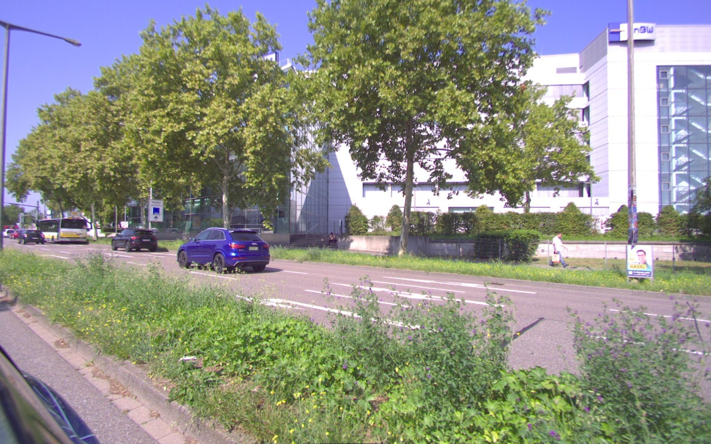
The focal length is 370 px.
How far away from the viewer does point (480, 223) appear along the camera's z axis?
2719 cm

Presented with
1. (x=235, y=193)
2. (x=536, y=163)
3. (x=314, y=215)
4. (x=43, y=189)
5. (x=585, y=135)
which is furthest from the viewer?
(x=43, y=189)

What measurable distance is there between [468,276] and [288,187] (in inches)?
614

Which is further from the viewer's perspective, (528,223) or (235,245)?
(528,223)

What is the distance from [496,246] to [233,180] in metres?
20.2

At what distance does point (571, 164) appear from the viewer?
31106mm

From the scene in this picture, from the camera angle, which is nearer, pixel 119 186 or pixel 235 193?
pixel 235 193

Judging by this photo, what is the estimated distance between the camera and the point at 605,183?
50776mm

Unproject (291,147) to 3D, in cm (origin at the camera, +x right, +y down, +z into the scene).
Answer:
(-433, -529, 2755)

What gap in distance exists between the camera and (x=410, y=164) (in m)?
20.0

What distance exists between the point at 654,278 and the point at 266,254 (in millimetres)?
11236

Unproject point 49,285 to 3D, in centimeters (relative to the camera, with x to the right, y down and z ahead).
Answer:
(-620, 130, 762)

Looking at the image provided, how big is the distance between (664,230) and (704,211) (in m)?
3.11

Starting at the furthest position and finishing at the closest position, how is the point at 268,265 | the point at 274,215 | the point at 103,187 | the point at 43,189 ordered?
the point at 43,189, the point at 103,187, the point at 274,215, the point at 268,265

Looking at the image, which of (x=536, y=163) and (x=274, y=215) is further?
(x=274, y=215)

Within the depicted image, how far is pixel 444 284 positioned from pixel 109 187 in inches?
1460

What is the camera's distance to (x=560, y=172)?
34484 millimetres

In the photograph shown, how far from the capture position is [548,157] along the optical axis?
34.6 m

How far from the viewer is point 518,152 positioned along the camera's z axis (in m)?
15.1

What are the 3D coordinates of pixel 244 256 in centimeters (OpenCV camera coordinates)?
(-335, 110, 1171)

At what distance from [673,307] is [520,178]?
8712 mm

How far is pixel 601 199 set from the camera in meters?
50.0

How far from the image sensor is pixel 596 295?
919 centimetres
